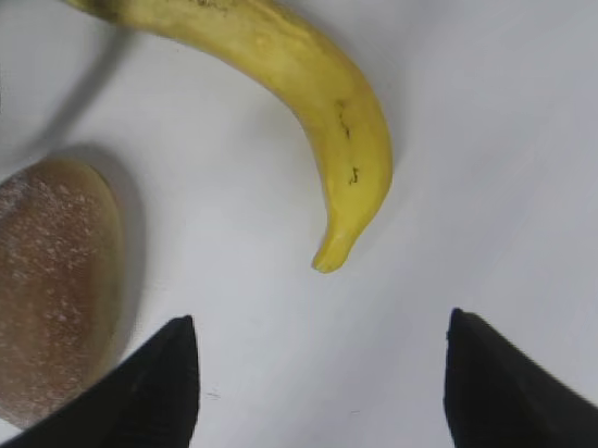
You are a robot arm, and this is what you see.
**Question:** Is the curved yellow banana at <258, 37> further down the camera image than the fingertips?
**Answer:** No.

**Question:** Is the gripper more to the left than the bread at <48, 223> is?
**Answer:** no

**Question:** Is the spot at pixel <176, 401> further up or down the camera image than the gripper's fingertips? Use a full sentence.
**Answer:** The spot at pixel <176, 401> is further down in the camera image.

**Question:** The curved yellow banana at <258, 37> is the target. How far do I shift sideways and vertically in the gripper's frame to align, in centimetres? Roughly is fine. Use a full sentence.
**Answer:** The sideways and vertical offset from the gripper's axis to the curved yellow banana at <258, 37> is 3 cm left and 6 cm up.

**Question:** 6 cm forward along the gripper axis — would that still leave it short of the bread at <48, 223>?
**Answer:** yes

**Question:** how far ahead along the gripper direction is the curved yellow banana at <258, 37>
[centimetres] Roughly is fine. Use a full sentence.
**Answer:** To be level with the curved yellow banana at <258, 37>, the gripper must still advance 18 cm.

